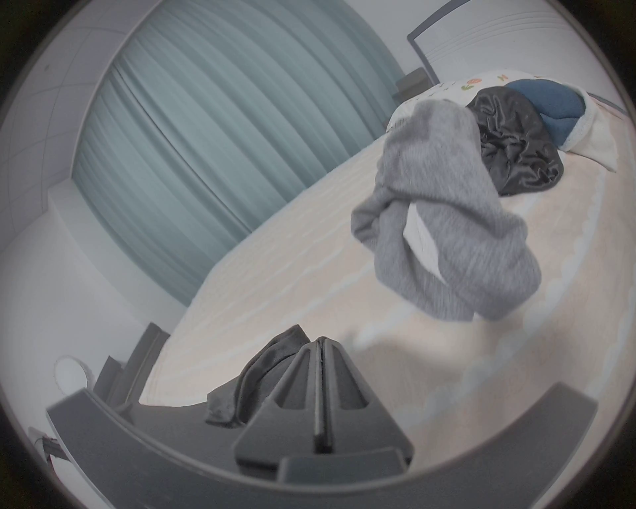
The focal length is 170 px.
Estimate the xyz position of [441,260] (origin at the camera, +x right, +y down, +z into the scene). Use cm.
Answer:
(8.9, 0.4, 10.6)

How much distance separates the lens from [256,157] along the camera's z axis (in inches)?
42.59

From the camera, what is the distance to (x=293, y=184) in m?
1.197

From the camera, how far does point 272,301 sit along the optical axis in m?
0.288

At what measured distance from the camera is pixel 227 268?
2.562 ft

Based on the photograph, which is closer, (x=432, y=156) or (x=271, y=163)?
(x=432, y=156)

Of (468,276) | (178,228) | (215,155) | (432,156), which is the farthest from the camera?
(178,228)

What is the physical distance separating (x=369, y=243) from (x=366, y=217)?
3.5 cm

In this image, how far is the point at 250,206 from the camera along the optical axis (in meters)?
1.274

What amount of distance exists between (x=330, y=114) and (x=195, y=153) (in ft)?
3.384

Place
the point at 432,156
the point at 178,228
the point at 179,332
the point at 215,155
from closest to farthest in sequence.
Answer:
the point at 432,156 → the point at 179,332 → the point at 215,155 → the point at 178,228

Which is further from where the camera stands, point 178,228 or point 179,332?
point 178,228

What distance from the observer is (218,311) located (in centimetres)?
43.6

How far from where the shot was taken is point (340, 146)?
1.064m

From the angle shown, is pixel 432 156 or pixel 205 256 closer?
pixel 432 156

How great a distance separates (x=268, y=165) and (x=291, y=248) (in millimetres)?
981

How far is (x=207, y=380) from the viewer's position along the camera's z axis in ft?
0.764

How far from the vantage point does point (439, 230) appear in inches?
4.07

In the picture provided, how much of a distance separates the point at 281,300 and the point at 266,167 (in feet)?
3.742

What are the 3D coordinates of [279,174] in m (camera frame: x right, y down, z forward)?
(-0.273, -0.581, 1.154)

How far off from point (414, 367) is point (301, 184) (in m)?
1.265

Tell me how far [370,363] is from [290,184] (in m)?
1.257

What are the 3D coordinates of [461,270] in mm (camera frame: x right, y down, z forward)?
(90, 10, 87)
